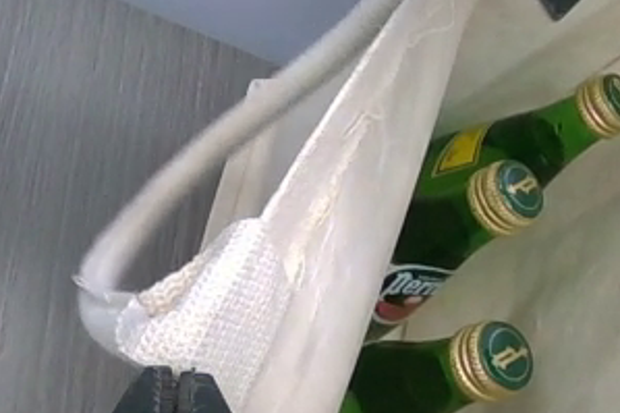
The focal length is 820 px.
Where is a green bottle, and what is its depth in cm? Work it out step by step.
Position in the image: (546, 138)
Edges: (515, 115), (543, 186)
Apparent size = sqrt((543 - 515)**2 + (186 - 115)**2) = 76 px
True size ~ 3.9 cm
Depth = focal length * true size / apparent size = 820 * 3.9 / 76 = 42.1 cm
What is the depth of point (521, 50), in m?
0.39
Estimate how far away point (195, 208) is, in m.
0.47
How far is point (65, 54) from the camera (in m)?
0.46
